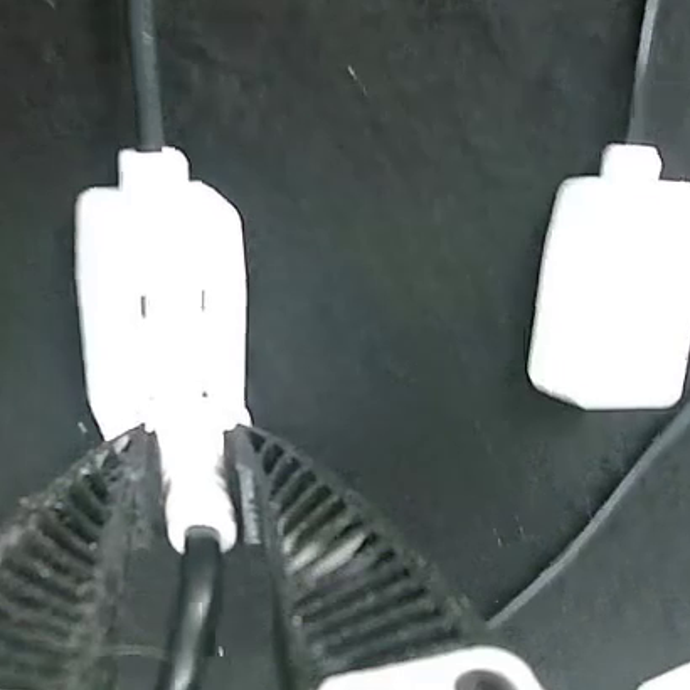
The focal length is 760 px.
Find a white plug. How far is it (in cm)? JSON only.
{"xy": [623, 249], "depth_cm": 16.6}
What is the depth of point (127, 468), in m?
0.12
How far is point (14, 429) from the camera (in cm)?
16.2
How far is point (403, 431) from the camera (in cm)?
18.6
